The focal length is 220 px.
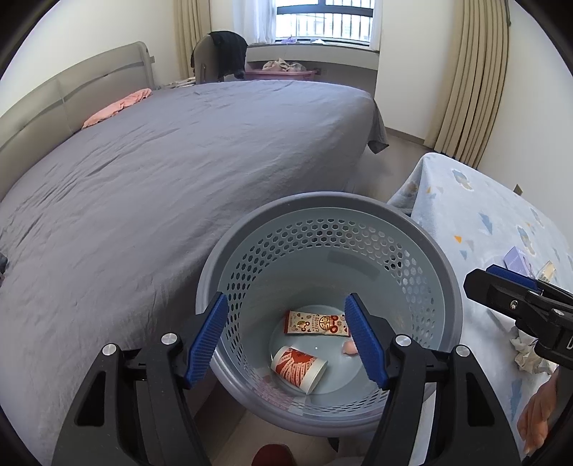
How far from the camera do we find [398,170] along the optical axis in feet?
4.14

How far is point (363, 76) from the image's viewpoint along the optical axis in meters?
1.75

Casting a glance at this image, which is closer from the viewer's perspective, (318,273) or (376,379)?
(376,379)

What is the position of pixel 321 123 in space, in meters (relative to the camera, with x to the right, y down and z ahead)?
(0.083, -0.287, 0.485)

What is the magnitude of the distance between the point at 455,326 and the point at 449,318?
0.01 metres

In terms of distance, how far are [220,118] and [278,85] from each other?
0.54 metres

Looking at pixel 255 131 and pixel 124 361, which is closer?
pixel 124 361

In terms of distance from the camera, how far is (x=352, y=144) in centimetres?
66.3

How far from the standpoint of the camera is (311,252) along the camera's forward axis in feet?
1.10

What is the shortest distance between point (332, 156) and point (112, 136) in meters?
0.79

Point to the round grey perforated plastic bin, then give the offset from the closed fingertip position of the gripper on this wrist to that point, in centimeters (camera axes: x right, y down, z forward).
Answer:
(322, 229), offset (5.0, -4.9, 17.8)

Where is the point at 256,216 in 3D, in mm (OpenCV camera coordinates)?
(-36, -27, 252)

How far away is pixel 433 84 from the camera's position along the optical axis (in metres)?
1.15

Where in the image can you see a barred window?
(322,18)

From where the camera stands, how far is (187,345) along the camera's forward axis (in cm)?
7.0

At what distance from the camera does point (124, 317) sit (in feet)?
0.54

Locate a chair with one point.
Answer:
(218, 53)

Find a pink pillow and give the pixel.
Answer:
[118,106]

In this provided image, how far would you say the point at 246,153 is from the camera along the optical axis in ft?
1.14

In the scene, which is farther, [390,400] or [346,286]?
[346,286]

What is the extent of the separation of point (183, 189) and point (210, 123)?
0.29 m
